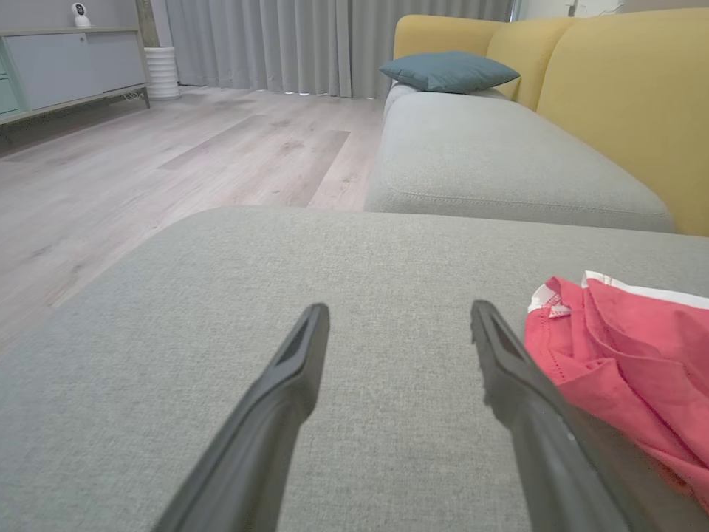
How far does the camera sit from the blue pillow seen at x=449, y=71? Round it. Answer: 152 centimeters
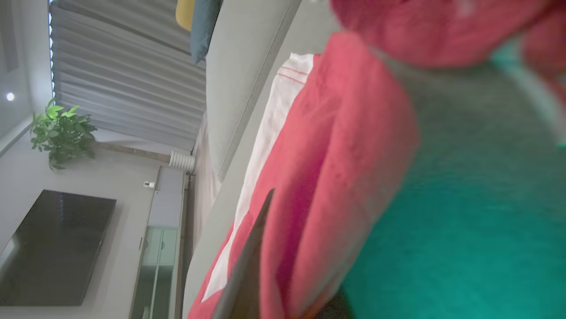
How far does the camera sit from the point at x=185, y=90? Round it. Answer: 346 centimeters
